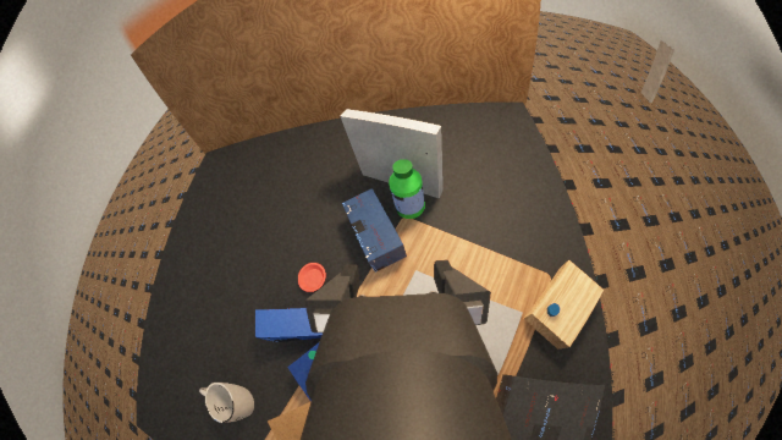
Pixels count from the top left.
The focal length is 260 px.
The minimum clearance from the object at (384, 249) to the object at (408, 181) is 2.4 centimetres.
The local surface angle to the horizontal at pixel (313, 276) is 1°.
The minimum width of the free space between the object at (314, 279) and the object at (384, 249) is 7.8 centimetres.
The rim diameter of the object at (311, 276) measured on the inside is 4.7 centimetres.
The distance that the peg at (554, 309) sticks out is 0.9 centimetres.
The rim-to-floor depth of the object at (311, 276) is 0.8 centimetres.
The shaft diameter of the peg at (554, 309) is 1.8 centimetres.
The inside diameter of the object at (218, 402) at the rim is 6.4 centimetres.
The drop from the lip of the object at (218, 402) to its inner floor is 5.6 centimetres.
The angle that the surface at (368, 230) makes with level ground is 0°.
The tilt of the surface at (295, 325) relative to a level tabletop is 20°.
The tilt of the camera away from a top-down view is 32°.
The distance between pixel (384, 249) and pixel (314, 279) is 14.5 centimetres.
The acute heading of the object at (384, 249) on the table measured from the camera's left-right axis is 65°.
